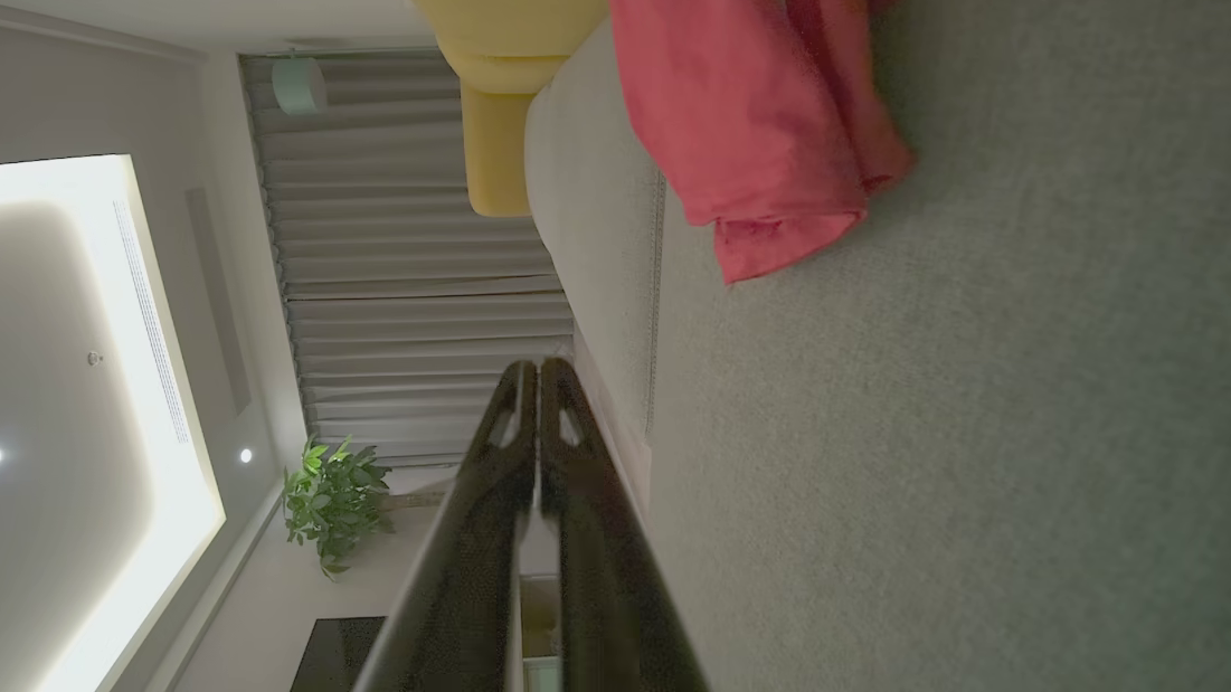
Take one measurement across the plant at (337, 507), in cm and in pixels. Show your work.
True size ~ 69.6 cm
Endpoints: (332, 454), (343, 570)
Size in the image = sqrt((343 - 332)**2 + (570 - 454)**2) = 117 px
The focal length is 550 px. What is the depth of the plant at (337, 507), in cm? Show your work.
Distance from the camera = focal length * true size / size in the image = 550 * 69.6 / 117 = 327.2 cm
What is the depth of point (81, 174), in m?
2.287
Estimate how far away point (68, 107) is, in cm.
230.5
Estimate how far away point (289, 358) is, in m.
3.852
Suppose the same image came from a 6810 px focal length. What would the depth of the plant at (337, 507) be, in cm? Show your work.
Distance from the camera = focal length * true size / size in the image = 6810 * 69.6 / 117 = 4051.1 cm
